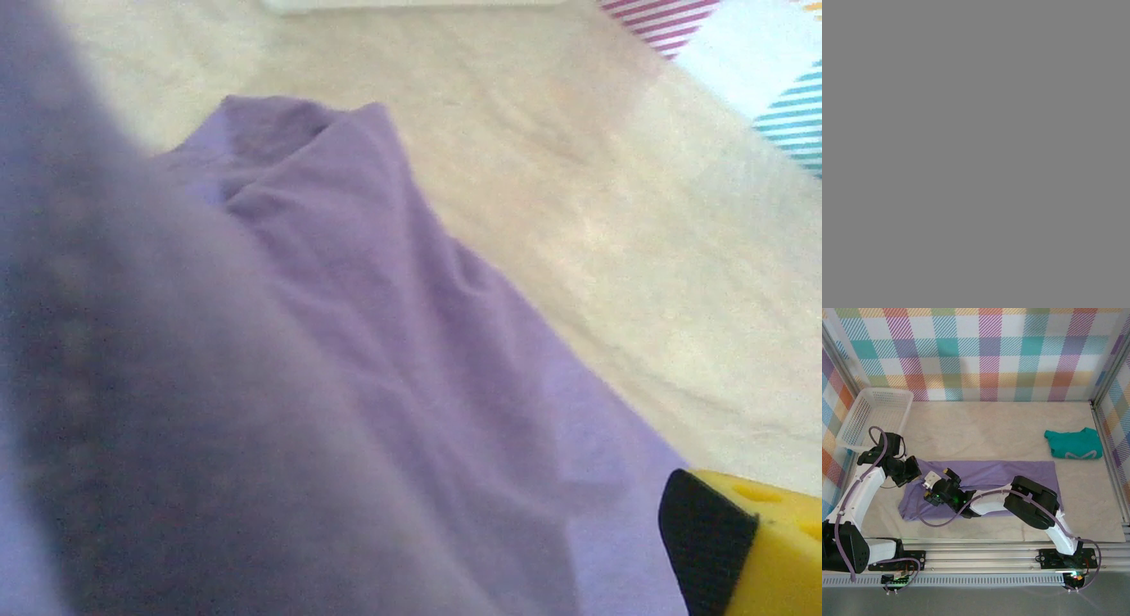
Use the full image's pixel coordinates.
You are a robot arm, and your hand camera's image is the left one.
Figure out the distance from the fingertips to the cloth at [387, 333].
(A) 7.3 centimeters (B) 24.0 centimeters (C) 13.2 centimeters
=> A
